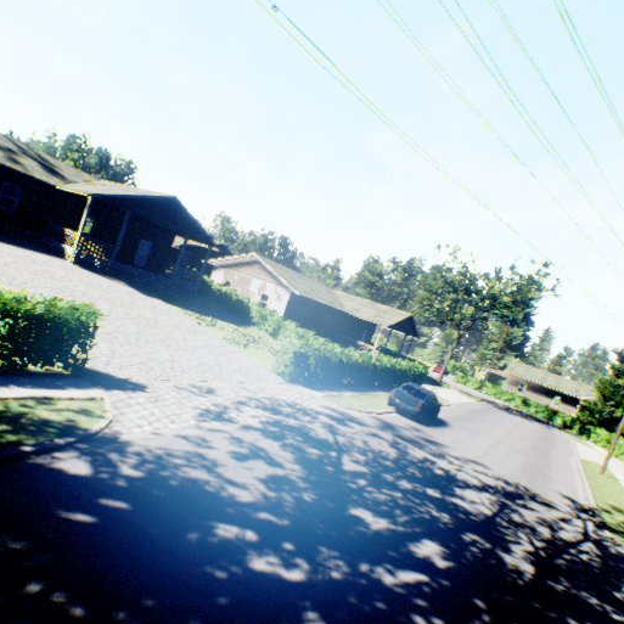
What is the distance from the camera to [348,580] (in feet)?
19.7

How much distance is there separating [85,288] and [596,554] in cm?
2239

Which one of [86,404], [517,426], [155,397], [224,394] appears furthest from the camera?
[517,426]

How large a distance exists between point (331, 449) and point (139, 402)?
5.72m

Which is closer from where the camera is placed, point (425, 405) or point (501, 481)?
point (501, 481)

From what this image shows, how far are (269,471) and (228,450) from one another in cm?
110

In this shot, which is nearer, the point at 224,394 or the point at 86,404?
the point at 86,404

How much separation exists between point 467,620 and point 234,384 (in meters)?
10.4

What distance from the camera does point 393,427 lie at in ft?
57.2

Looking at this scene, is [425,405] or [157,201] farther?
[157,201]

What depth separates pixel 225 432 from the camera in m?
9.92

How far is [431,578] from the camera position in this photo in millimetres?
6948

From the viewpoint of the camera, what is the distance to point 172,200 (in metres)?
27.4

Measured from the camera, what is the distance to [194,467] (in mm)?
7586

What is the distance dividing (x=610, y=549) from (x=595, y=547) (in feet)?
2.64

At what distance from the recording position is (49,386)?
855 cm

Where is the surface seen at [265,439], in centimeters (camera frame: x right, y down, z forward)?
(-129, 353, 1044)

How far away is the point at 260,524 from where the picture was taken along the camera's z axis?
6558 mm

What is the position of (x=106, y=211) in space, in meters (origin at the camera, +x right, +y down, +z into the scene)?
(-15.58, -7.53, 28.70)

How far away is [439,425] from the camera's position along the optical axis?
73.0 ft

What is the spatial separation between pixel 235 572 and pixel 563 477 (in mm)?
21077

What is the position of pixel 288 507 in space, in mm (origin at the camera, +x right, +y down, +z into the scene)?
(-471, 3862, 7457)

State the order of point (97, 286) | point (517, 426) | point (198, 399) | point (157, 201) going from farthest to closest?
point (517, 426)
point (157, 201)
point (97, 286)
point (198, 399)
